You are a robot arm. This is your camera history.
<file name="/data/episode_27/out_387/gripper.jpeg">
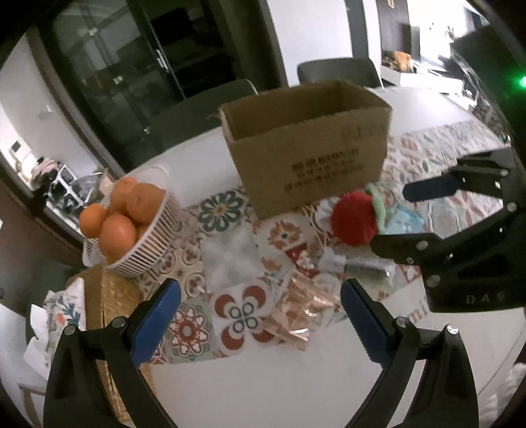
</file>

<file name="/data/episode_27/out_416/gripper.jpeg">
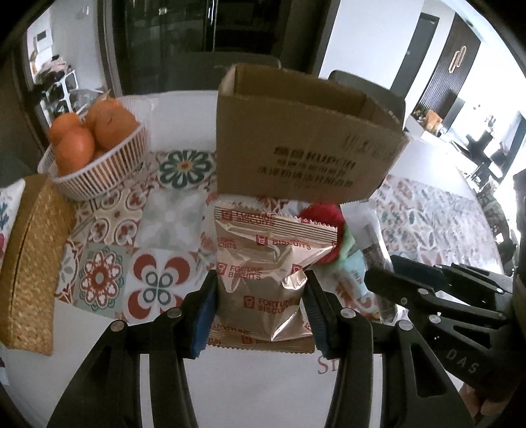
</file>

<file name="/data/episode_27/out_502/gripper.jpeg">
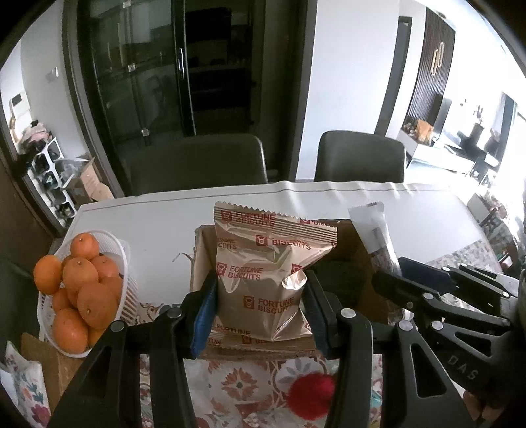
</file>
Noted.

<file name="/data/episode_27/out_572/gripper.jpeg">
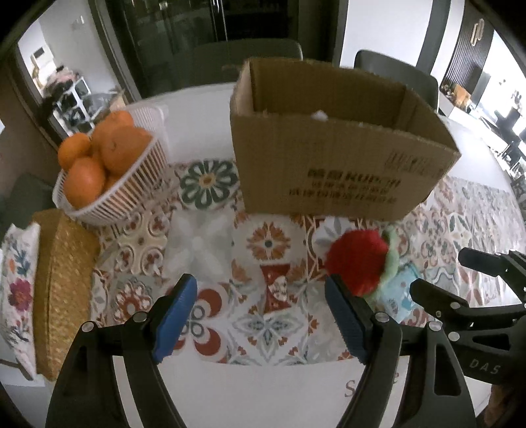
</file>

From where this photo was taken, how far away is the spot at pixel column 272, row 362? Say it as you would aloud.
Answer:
Nineteen centimetres.
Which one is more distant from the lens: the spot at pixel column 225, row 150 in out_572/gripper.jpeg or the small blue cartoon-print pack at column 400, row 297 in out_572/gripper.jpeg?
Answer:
The spot at pixel column 225, row 150 in out_572/gripper.jpeg.
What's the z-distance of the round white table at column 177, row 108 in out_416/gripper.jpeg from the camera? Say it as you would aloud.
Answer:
Forty-two centimetres.
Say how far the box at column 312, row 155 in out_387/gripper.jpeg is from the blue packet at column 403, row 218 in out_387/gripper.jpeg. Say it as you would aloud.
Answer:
Sixteen centimetres.
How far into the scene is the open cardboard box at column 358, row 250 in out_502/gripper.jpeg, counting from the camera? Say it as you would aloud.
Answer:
Twenty-eight centimetres.
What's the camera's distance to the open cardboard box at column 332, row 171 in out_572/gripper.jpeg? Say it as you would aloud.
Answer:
Eighteen centimetres.
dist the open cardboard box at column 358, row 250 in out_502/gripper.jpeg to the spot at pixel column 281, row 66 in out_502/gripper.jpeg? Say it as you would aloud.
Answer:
One hundred thirty-four centimetres.
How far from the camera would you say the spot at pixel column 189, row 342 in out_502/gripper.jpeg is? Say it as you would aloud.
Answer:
Six centimetres.
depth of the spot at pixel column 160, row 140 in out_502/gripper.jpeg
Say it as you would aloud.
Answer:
One hundred twenty-five centimetres.
